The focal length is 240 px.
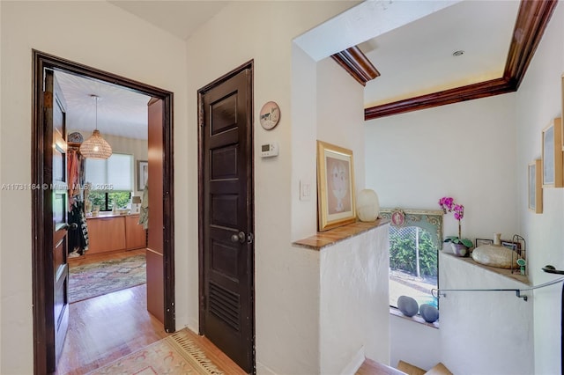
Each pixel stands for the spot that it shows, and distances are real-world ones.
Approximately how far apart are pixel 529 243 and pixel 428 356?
2158 mm

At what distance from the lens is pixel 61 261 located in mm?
1910

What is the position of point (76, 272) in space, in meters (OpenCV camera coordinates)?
(-3.33, 1.38, 3.81)

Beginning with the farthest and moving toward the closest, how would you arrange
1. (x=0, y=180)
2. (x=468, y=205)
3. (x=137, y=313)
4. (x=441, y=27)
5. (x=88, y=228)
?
(x=88, y=228)
(x=468, y=205)
(x=137, y=313)
(x=441, y=27)
(x=0, y=180)

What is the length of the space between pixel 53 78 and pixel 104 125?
12.4ft

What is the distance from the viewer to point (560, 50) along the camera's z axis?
145 cm

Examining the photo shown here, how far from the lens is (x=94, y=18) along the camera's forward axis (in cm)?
170

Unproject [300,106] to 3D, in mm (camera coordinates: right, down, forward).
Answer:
(120, -511, 1491)

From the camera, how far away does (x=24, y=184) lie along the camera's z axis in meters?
1.41

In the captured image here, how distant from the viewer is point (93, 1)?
5.55ft

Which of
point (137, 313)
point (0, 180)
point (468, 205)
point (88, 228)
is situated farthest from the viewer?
point (88, 228)

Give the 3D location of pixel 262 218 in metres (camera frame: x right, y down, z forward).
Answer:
(-0.13, 0.21, 1.56)

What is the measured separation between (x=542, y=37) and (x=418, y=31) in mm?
881

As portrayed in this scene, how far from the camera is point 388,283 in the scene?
244cm

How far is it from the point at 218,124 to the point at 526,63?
3007 mm

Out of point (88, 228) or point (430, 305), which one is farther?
point (88, 228)

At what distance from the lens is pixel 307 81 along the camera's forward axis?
156 cm

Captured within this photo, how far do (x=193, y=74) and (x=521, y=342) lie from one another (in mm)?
3988

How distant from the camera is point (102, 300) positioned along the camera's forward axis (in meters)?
2.81

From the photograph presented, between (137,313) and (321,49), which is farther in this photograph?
(137,313)

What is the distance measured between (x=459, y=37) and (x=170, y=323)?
3695 mm

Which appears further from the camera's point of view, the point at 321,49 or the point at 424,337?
the point at 424,337

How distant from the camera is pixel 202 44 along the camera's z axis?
2033mm
